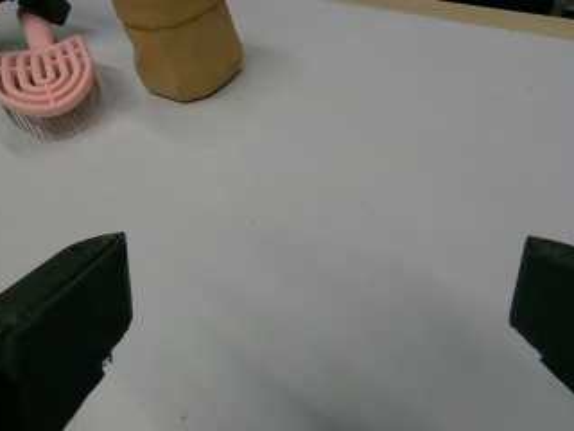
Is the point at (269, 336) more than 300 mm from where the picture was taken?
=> Nope
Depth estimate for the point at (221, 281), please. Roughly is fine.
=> 188 mm
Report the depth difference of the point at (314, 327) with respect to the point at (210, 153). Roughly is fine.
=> -88 mm
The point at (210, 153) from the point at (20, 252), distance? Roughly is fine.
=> 124 mm
